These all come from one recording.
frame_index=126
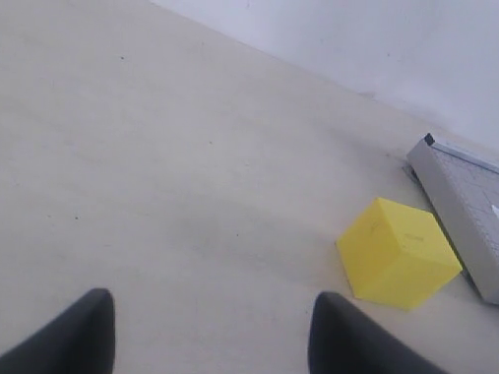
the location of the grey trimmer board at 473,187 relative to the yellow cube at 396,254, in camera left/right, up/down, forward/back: 0.161 meters right, 0.061 meters up and 0.193 meters forward
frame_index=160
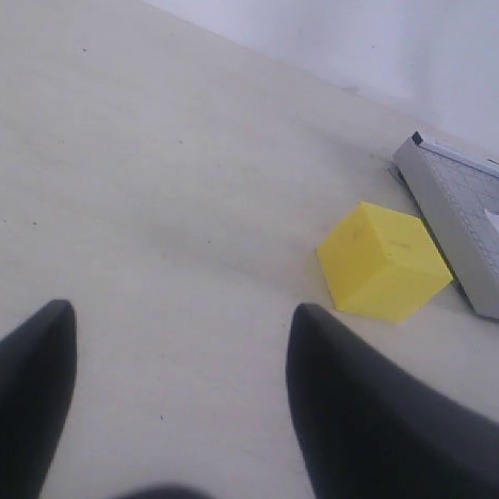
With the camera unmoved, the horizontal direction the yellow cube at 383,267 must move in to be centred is left.
